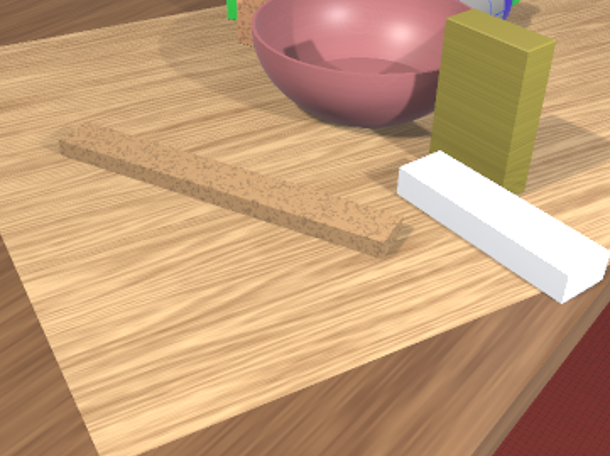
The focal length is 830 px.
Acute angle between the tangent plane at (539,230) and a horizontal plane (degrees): 0 deg
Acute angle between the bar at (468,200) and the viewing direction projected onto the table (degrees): 38 deg
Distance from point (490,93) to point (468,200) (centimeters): 6 cm
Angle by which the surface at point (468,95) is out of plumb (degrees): 0 deg
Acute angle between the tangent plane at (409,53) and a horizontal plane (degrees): 44 deg
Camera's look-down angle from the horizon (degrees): 36 deg
